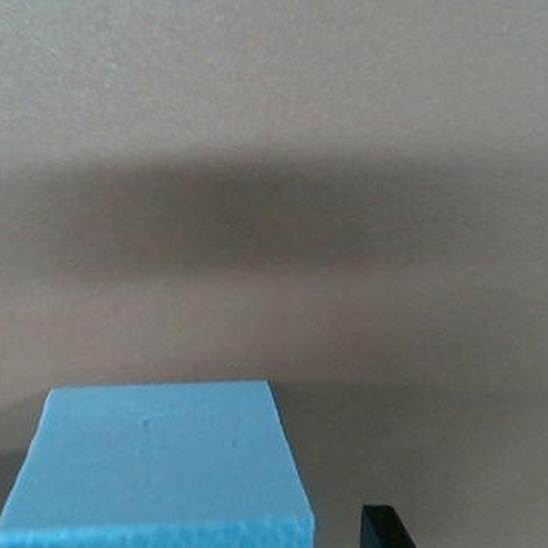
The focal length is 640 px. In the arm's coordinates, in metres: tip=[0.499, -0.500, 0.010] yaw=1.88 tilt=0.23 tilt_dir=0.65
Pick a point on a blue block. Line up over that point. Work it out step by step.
Blue block: at (154, 535)
Spot straight below the gripper: (176, 516)
Gap right in the image ≈ -0.004 m
Gap up in the image ≈ 0.028 m (as if seen from straight overhead; perspective puts the point's pixel below the landing spot)
Image right, in the arm's axes = (cos(yaw), sin(yaw)) = (cos(1.88), sin(1.88)) = (-0.304, 0.953)
Image up, in the arm's axes = (-sin(yaw), cos(yaw)) = (-0.953, -0.304)
Move = gap right · image right + gap up · image up = -0.004 · (-0.304, 0.953) + 0.028 · (-0.953, -0.304) = (-0.025, -0.012) m
New position = tip + move = (0.499, -0.500) + (-0.025, -0.012) = (0.474, -0.512) m
Length of the move = √((-0.025)² + (-0.012)²) = 0.028 m
Lined up to begin with (within 0.02 m)? 0.028 ≥ 0.02, so no
